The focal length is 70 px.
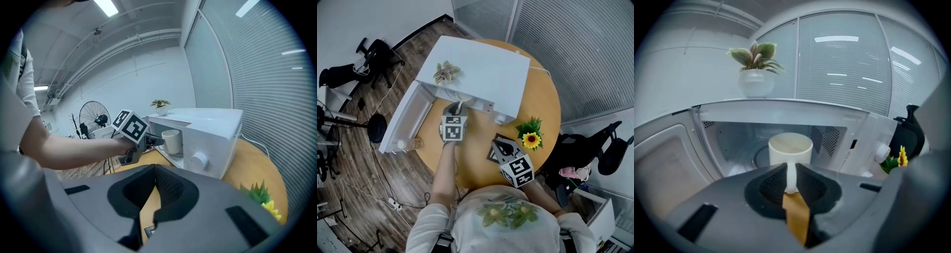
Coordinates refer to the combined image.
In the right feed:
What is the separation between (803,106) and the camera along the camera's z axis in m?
0.095

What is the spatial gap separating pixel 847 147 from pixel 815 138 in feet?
0.455

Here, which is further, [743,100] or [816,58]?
[816,58]

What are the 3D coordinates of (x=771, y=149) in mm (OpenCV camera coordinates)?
(-36, 40, 120)

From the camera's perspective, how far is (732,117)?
0.311 ft

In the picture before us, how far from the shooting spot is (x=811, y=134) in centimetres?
31.4

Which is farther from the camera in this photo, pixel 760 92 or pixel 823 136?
pixel 823 136

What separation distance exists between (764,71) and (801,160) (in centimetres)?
14.8

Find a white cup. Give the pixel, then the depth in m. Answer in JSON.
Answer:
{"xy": [790, 148], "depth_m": 0.148}

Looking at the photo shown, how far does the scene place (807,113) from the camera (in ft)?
0.322

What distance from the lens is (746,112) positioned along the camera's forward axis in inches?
3.70

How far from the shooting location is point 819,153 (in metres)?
0.219

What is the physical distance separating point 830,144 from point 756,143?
0.328 meters

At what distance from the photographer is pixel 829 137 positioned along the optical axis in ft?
0.554

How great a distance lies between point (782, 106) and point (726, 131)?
19.9 cm

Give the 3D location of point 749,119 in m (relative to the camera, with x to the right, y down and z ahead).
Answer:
(-0.060, -0.010, 0.097)

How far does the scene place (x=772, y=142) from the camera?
0.444 feet

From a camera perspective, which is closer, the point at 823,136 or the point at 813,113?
the point at 813,113
